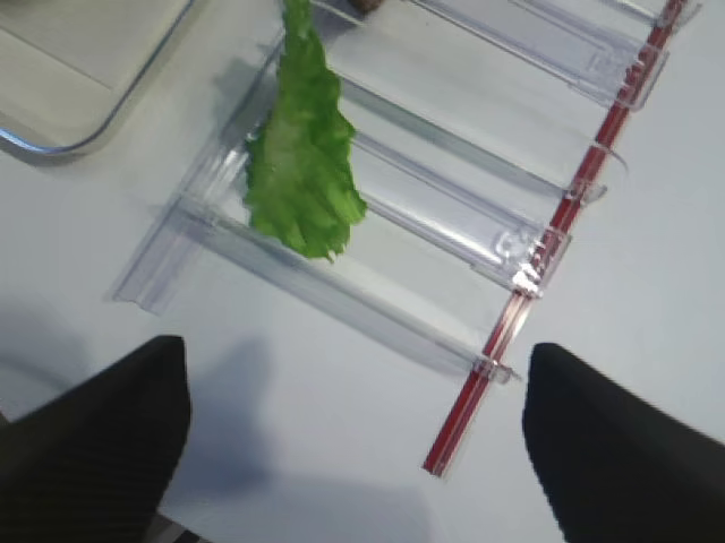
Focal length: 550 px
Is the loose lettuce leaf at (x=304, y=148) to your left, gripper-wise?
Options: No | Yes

Yes

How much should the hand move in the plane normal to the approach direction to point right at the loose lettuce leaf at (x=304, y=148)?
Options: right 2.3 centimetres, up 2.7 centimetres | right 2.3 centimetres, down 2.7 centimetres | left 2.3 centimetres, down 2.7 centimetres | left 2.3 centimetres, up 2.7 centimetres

left 2.3 centimetres, up 2.7 centimetres

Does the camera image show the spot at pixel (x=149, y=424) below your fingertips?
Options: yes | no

yes

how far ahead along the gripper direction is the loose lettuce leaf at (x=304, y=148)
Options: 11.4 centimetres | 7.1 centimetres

11.4 centimetres

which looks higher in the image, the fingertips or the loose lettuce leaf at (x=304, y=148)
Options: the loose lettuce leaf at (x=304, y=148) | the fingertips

the loose lettuce leaf at (x=304, y=148)

